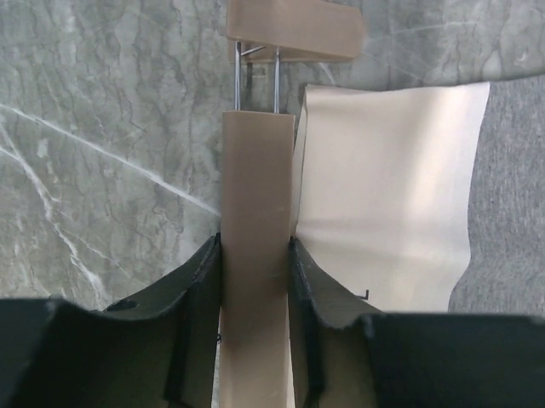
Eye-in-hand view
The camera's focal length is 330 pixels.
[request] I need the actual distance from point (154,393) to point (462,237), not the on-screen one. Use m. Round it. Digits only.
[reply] 0.14
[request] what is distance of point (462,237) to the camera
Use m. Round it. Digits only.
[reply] 0.15
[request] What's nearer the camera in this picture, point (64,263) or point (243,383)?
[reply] point (243,383)
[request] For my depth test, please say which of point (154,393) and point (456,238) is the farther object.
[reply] point (456,238)
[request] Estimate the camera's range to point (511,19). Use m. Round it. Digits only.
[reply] 0.14
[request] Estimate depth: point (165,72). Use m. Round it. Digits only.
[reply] 0.15
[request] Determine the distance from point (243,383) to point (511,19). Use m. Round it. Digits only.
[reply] 0.19
